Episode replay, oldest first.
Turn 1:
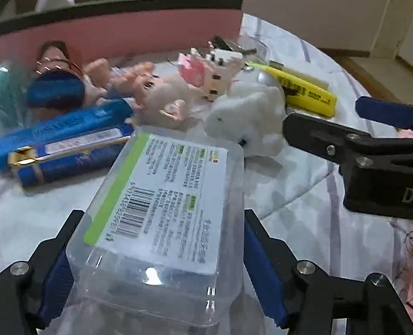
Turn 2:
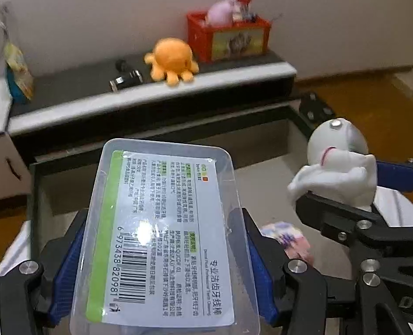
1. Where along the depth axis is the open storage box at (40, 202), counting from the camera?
21.0 cm
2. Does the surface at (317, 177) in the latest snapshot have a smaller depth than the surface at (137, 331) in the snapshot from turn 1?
Nope
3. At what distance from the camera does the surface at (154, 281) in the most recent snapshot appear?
7.9 cm
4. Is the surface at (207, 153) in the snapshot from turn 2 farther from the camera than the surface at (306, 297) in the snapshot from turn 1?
Yep
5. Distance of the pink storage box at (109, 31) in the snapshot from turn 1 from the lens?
21.7 cm
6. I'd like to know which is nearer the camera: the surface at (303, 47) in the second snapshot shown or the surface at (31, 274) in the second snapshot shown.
The surface at (31, 274) in the second snapshot shown
